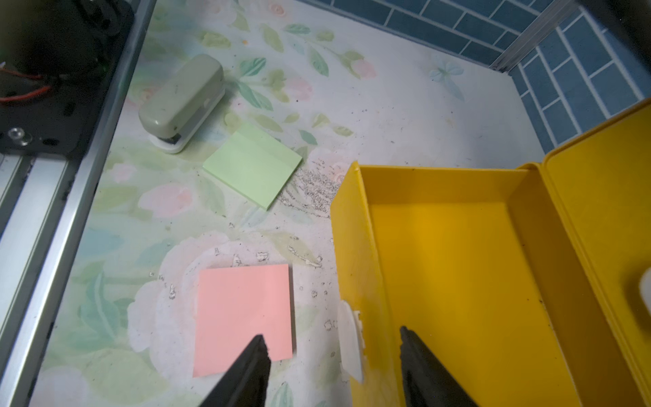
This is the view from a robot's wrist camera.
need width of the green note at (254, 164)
7.8 cm or so.
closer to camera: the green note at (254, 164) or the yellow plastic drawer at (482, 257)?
The yellow plastic drawer.
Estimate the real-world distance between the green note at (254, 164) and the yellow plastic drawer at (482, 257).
That's roughly 23.5 cm.
